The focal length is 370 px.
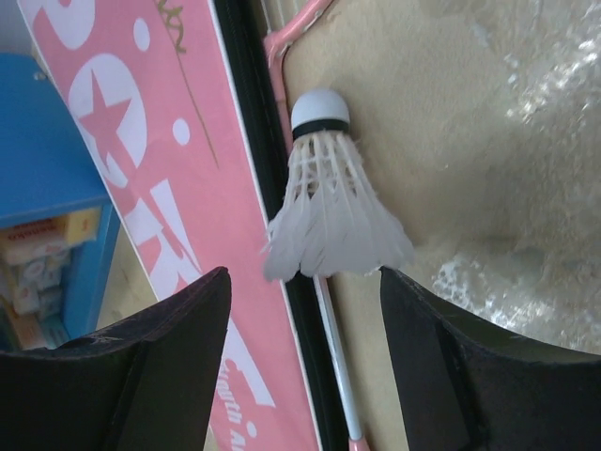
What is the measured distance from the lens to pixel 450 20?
0.134m

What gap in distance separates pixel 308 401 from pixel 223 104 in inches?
6.85

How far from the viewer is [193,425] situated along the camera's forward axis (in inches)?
3.98

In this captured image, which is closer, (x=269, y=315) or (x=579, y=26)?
(x=579, y=26)

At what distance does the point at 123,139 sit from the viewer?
256 millimetres

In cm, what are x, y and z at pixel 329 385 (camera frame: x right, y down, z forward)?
(1.2, 8.9, 21.3)

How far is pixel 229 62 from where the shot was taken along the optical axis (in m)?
0.170

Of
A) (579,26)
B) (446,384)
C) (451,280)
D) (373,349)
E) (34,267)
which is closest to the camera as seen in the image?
(446,384)

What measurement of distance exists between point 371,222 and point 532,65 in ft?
0.247

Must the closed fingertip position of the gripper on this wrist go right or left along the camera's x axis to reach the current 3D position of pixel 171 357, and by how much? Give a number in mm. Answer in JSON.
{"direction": "left", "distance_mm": 30}

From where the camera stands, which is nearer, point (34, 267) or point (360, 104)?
point (360, 104)

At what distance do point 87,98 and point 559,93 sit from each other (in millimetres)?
292

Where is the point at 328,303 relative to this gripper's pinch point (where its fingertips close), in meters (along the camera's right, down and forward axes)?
(0.012, 0.021, 0.052)

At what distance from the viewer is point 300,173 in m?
0.154

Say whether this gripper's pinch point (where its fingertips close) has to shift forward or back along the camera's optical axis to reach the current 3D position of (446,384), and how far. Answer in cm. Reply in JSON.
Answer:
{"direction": "back", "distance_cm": 7.1}

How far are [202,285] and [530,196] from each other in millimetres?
120

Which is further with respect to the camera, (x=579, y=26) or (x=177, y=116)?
(x=177, y=116)

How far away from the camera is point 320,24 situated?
0.543 feet

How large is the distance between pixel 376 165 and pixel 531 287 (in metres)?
0.081

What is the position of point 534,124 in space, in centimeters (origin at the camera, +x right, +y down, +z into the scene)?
(7.9, -3.7, 12.7)

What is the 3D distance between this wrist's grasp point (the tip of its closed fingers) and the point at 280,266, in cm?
1.4

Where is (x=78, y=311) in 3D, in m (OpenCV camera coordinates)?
(-0.307, 0.107, 0.488)

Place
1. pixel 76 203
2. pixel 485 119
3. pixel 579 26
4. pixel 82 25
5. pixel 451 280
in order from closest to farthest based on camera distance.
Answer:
pixel 579 26
pixel 485 119
pixel 451 280
pixel 82 25
pixel 76 203

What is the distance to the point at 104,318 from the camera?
46.9 cm

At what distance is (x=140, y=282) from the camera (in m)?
0.369

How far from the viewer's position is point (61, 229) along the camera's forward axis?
13.84 inches

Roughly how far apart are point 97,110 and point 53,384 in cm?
27.0
